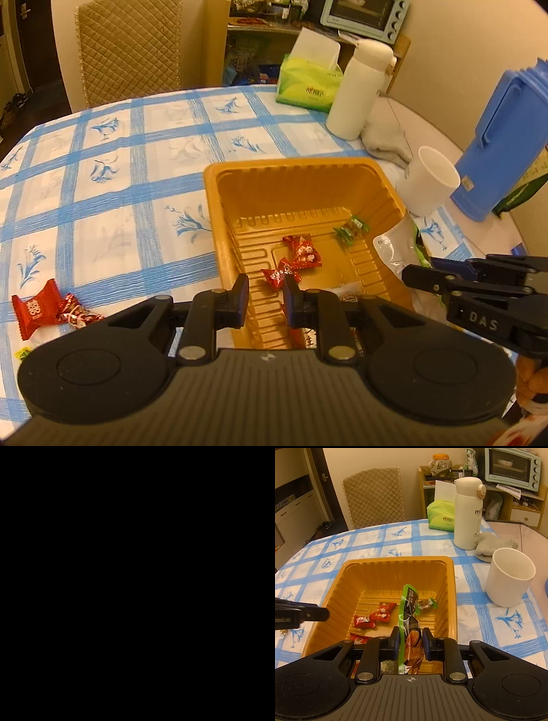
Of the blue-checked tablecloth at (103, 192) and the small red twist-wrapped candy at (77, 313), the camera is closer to the small red twist-wrapped candy.
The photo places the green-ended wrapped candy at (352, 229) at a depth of 0.306 metres.
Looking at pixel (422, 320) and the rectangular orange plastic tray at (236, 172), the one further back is the rectangular orange plastic tray at (236, 172).
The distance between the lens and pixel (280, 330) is 0.231 metres.
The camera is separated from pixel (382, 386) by 0.044 metres.
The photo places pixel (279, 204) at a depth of 0.302 metres.
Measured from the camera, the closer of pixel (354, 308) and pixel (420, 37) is pixel (354, 308).
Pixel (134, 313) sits 0.078 metres from the camera.
